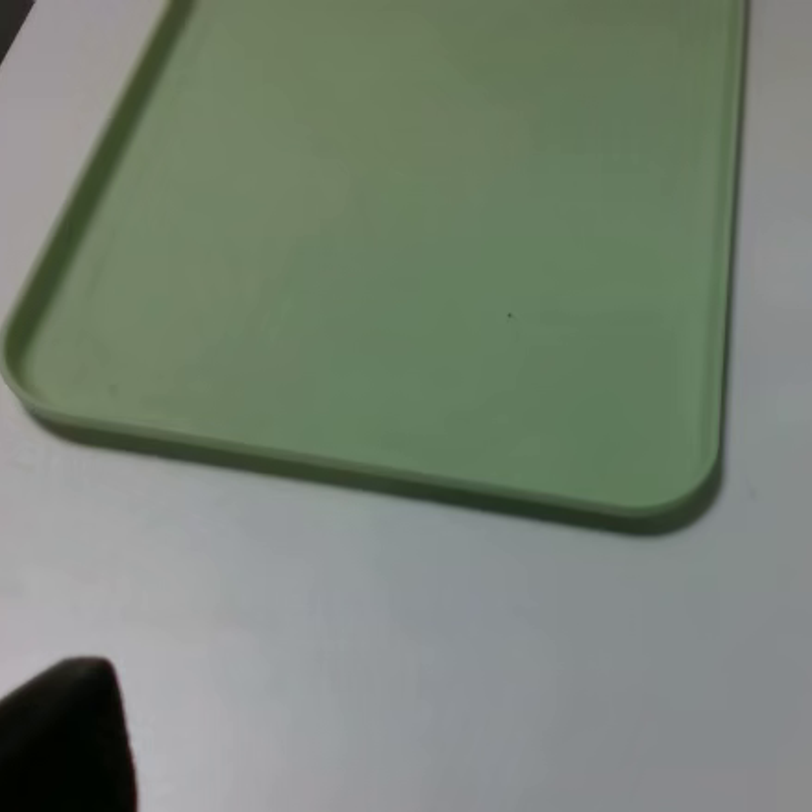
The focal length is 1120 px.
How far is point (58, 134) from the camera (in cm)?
48.1
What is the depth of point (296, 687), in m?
0.360
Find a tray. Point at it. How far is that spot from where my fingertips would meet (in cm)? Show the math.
Where the fingertips would meet: at (580, 725), depth ≈ 12.4 cm
Tray: at (394, 243), depth ≈ 46.3 cm
Ahead = object depth − fingertip depth = 46.3 − 12.4 = 33.9 cm
Right of the fingertips ≈ -6.7 cm
Down from the fingertips ≈ -11.6 cm
Distance = √(ahead² + right² + down²) = √(33.9² + (-6.7)² + (-11.6)²) = 36.5 cm
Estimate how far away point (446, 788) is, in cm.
34.8
